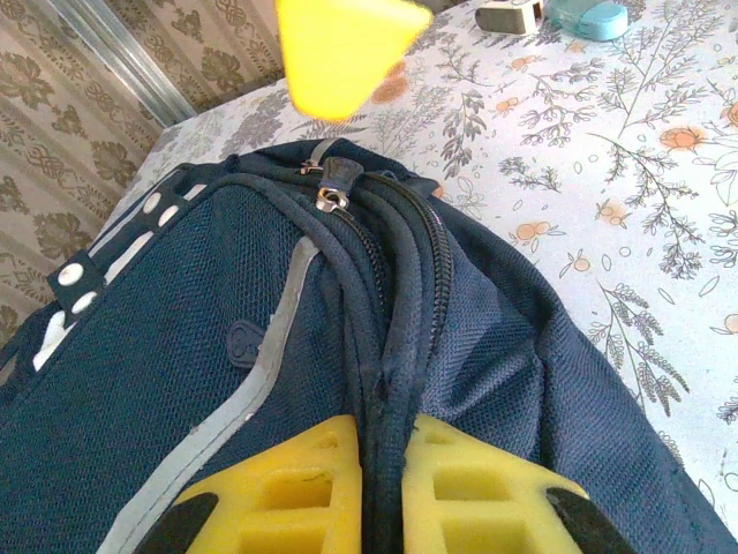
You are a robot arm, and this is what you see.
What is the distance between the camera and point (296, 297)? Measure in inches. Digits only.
5.1
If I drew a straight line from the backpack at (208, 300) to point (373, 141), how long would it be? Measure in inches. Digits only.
11.7
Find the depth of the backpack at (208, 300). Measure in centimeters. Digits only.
15.5
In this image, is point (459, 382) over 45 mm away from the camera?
yes
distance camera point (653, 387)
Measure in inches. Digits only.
7.8
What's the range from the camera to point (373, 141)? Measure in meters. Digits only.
0.414
